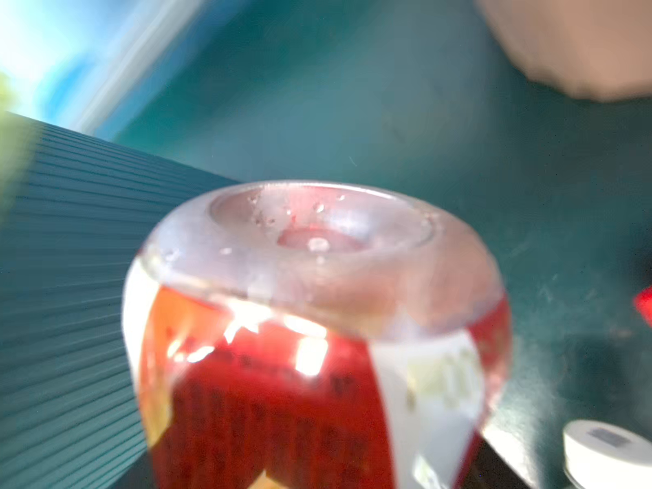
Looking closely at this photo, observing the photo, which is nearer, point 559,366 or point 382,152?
point 559,366

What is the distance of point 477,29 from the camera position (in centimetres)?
17.5

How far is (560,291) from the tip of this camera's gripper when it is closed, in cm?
15.2

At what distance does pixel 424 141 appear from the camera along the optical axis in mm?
195

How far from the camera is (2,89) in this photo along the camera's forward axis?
94mm

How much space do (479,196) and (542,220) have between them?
1.33 inches

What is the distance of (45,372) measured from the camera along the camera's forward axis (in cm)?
8.8

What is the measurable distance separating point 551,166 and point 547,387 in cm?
11.5

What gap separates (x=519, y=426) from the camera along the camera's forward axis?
6.87 inches

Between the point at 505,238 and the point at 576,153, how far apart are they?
0.05 m

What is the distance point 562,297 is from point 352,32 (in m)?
0.23

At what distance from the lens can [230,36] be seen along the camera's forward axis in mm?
303

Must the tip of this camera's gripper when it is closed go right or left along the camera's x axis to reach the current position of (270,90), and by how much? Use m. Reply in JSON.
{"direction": "left", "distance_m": 0.049}

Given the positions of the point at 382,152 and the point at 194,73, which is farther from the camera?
the point at 194,73

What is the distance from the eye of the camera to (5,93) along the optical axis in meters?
0.09

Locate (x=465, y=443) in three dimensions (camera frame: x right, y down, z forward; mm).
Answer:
(31, 42, 66)

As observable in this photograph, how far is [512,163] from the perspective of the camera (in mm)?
169

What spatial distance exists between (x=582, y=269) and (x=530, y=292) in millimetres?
26

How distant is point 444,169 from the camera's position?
0.19 metres

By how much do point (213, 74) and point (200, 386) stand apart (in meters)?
0.37

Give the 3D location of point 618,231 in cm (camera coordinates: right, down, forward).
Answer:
(14.5, -0.6, 14.8)

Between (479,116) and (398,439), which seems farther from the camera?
(479,116)

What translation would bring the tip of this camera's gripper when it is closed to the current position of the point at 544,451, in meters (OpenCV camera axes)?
(0.129, 0.063, 0.072)

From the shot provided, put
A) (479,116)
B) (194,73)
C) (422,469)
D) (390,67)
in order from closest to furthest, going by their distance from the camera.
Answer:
(422,469) < (479,116) < (390,67) < (194,73)

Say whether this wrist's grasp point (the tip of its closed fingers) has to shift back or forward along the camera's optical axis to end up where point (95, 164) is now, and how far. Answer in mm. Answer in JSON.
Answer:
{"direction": "forward", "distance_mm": 21}

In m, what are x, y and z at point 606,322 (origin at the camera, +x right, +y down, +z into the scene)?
(0.141, 0.037, 0.153)

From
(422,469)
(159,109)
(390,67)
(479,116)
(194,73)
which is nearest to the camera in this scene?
(422,469)
